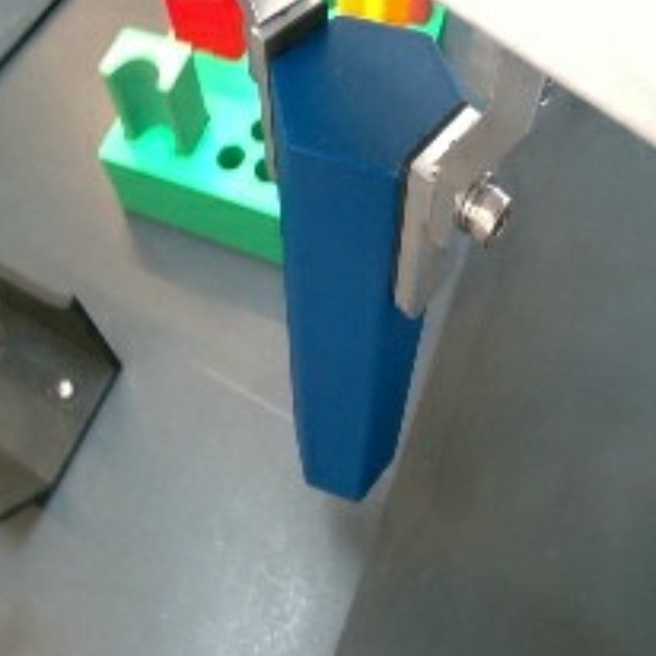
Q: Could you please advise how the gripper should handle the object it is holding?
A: Keep a firm, even grip on its opposite sides so that it doesn't slip or twist.
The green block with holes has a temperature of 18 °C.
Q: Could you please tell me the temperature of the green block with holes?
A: The green block with holes is at 18 °C.
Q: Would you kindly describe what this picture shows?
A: A metal gripper holds a long, blue, faceted object above a grey surface, with a green block with holes, some red and yellow pieces and a dark angular fixture nearby.
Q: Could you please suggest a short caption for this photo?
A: Gripper holding a blue prism
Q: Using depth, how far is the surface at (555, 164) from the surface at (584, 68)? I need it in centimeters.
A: The surface at (555, 164) and the surface at (584, 68) are 31.7 centimetres apart.
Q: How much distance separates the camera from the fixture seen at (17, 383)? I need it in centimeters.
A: The depth of the fixture seen at (17, 383) is 36.4 centimetres.
